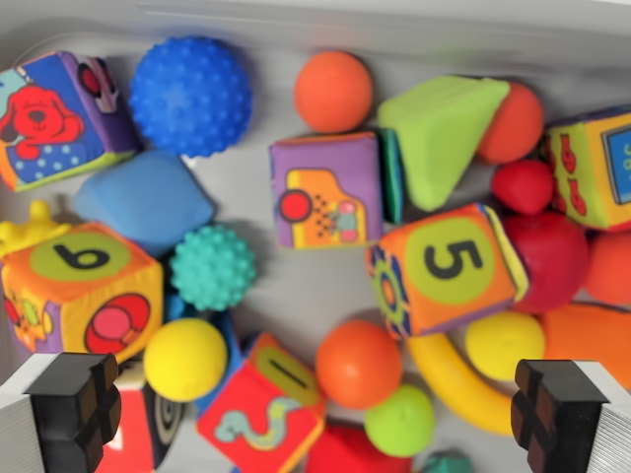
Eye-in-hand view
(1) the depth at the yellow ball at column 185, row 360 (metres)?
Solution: Estimated at 0.369m.
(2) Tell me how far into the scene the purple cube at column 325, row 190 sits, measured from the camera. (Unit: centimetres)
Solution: The depth is 34.6cm.
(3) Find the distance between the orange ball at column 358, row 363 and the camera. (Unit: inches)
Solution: Looks like 15.4in.
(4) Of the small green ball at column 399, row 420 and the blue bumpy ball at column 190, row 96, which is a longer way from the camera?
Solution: The small green ball is more distant.
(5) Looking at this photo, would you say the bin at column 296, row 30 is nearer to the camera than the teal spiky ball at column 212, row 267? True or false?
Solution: true
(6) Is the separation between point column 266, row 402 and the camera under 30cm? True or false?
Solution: false
